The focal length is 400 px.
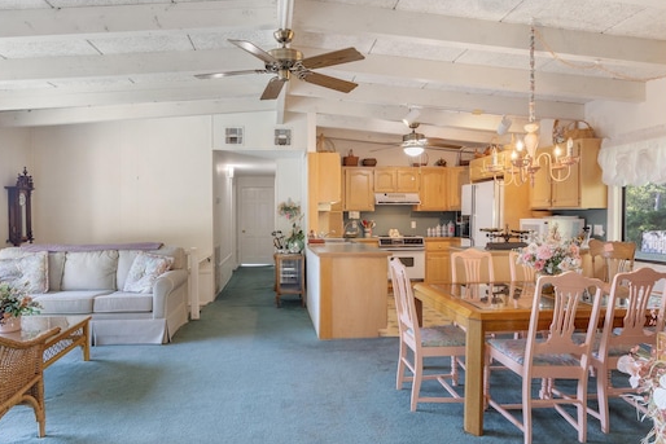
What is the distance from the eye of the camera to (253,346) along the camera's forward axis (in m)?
3.92

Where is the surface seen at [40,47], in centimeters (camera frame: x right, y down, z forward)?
(-248, -149, 323)

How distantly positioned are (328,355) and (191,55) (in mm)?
3042

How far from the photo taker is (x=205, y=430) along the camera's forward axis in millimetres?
2373

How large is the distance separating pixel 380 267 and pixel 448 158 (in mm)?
4352

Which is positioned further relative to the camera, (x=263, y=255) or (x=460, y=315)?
(x=263, y=255)

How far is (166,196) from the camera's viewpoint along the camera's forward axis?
18.6ft

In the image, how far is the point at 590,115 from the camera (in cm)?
514

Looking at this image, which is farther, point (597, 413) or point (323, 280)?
point (323, 280)

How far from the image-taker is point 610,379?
3.13 meters

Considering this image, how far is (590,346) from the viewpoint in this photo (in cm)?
240

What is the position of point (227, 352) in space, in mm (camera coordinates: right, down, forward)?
(-1009, 1242, 3727)

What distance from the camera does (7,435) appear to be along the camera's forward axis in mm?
2245

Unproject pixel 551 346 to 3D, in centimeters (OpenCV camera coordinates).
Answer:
(124, 71, 238)

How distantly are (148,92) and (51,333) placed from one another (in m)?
3.22

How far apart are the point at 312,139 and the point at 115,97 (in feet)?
8.55

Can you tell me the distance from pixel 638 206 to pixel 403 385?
11.3 feet

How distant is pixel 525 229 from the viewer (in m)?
5.66

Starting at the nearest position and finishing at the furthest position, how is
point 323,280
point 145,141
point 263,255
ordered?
point 323,280 < point 145,141 < point 263,255

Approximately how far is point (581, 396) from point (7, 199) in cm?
637

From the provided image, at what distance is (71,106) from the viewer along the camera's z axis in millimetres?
4613

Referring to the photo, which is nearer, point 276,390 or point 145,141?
point 276,390

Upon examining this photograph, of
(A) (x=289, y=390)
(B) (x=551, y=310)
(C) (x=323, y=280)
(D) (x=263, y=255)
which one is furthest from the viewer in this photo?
(D) (x=263, y=255)
